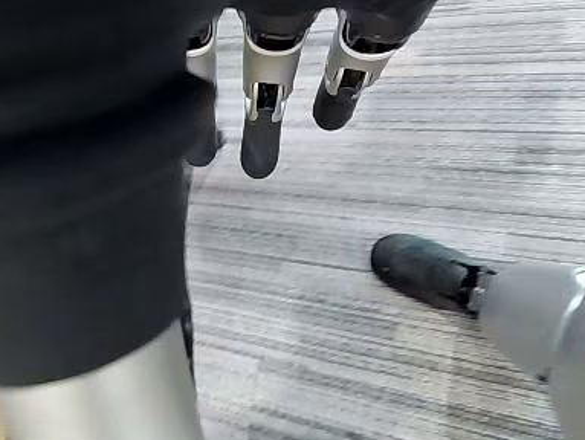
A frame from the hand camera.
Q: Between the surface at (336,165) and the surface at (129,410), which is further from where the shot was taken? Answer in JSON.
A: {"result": "surface at (336,165)"}
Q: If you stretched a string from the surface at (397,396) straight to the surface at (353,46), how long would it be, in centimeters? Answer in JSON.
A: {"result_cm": 49.9}
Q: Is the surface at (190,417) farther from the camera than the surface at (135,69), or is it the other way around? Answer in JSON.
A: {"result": "surface at (190,417)"}
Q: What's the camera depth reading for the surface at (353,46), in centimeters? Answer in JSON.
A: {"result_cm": 13.3}
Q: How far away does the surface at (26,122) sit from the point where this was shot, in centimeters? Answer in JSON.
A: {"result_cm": 4.4}
